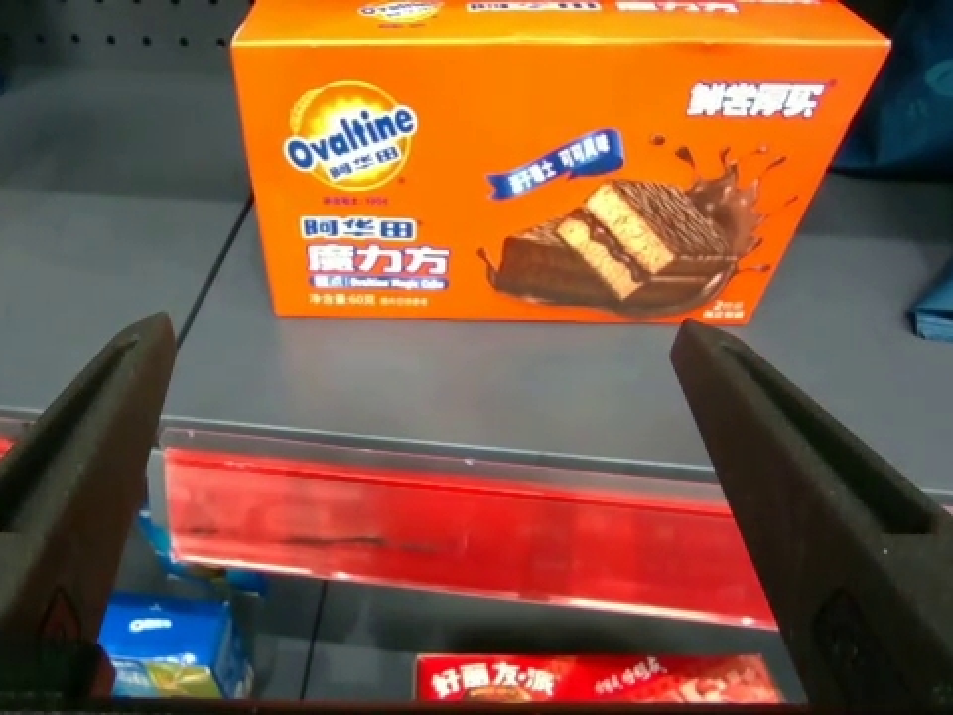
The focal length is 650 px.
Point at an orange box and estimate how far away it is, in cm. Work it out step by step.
Position in the image: (533, 159)
Opposite edges: (251, 161), (828, 161)
Span in the image = 828 - 251 = 577 px
Physical span ≈ 19.8 cm
Distance from the camera = focal length × physical span / span in the image = 650 × 19.8 / 577 = 22.3 cm
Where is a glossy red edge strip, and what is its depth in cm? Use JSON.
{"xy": [608, 549], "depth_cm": 22.1}
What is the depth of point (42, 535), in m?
0.073
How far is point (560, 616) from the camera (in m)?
0.630
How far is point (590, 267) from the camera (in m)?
0.254
